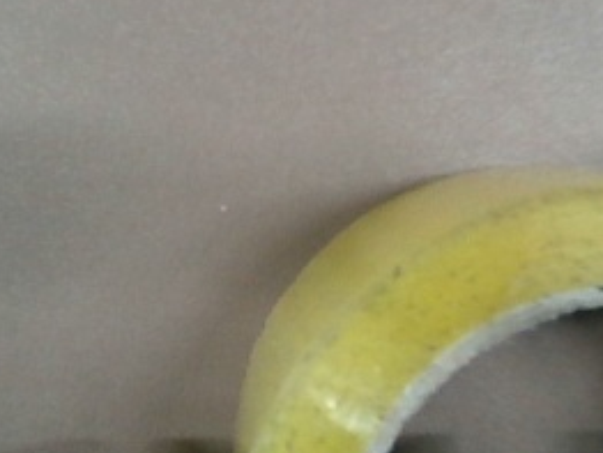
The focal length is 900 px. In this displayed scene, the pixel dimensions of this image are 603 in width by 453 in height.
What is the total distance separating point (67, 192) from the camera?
164mm

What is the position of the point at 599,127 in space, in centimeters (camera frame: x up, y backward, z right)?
(1.9, -16.7, 5.8)

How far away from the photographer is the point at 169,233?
0.543 ft

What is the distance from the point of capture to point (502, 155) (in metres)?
0.167

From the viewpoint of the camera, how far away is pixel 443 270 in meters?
0.116

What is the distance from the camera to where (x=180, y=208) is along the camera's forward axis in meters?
0.165

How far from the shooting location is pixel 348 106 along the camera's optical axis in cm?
16.5

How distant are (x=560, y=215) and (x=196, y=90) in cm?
7.4

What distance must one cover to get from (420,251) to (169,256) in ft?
0.204

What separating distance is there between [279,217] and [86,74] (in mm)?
43

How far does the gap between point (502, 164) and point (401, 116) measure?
0.85 inches

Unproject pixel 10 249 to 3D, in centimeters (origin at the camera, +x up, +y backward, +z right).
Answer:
(-0.4, -16.5, -5.2)

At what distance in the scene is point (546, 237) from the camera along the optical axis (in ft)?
0.380

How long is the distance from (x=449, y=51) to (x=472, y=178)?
0.025 m

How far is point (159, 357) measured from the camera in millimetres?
168

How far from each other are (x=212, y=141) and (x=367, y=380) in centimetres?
6.5

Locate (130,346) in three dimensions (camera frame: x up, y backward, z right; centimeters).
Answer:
(-2.2, -16.8, -3.1)

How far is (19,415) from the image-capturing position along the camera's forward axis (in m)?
0.168
